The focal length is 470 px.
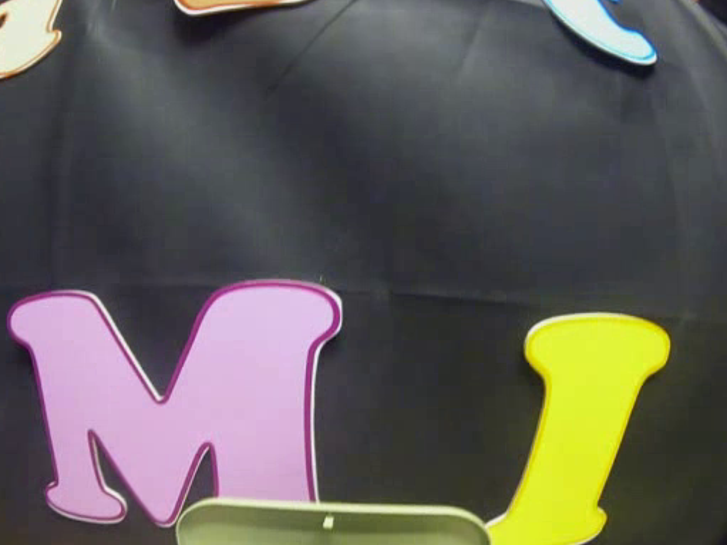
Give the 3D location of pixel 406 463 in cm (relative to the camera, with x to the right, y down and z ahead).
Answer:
(4.4, 19.3, 38.2)

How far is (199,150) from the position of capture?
0.39 metres

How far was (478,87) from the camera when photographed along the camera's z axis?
0.40 m

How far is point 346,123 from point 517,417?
13.16 inches

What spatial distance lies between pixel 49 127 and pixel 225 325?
1.057 ft

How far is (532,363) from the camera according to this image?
14.88 inches

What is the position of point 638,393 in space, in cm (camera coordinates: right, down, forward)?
(27.9, 11.4, 38.0)

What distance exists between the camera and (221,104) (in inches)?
15.57

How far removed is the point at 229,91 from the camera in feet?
1.30

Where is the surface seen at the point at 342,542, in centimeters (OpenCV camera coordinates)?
(-0.6, 16.6, 20.9)

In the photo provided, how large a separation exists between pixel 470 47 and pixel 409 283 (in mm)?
287

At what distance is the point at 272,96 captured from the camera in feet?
1.30

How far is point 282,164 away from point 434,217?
5.53 inches

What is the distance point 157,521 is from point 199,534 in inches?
9.43

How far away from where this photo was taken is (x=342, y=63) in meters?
0.40

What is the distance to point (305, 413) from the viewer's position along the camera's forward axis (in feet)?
1.25

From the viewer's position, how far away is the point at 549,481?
380 mm

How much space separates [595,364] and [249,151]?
37.8 centimetres
